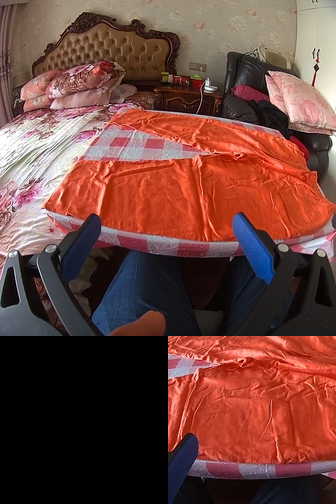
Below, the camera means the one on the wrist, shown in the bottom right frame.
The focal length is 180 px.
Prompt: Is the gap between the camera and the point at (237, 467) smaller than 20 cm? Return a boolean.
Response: False

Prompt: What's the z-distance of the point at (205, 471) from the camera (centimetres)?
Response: 30.0 cm

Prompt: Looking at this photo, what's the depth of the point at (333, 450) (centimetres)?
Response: 26.5 cm

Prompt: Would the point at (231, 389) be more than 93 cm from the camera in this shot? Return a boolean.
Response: False

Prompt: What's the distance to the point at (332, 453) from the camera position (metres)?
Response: 0.263 m

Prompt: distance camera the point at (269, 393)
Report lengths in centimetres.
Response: 36.8 cm

